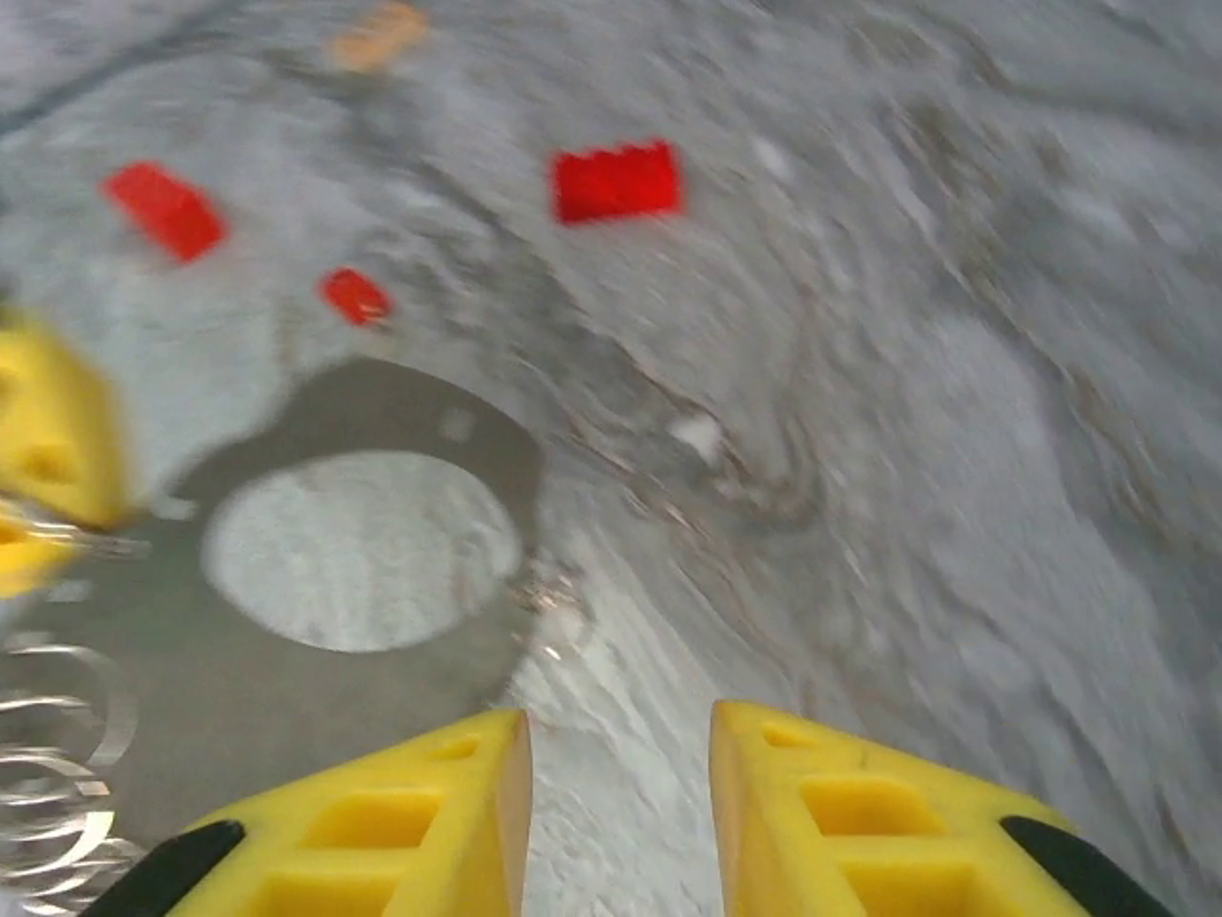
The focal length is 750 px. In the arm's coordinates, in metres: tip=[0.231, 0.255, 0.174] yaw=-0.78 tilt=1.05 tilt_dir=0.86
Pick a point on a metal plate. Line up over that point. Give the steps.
Metal plate: pixel (243, 707)
Where the gripper would land: (695, 871)
Error right in the image ≈ -0.159 m
Error up in the image ≈ 0.057 m
Image right, in the arm's axes = (cos(yaw), sin(yaw)) = (cos(-0.78), sin(-0.78)) = (0.711, -0.703)
Image up, in the arm's axes = (-sin(yaw), cos(yaw)) = (0.703, 0.711)
Move = error right × image right + error up × image up = -0.159 × (0.711, -0.703) + 0.057 × (0.703, 0.711) = (-0.073, 0.152) m
Target = tip + move = (0.231, 0.255) + (-0.073, 0.152) = (0.158, 0.407) m
Length of the move = √((-0.073)² + 0.152²) = 0.169 m
Lined up before moving (within 0.02 m)? 0.169 ≥ 0.02, so no
